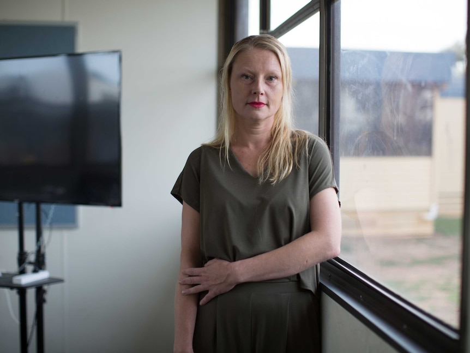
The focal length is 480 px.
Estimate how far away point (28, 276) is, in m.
2.352
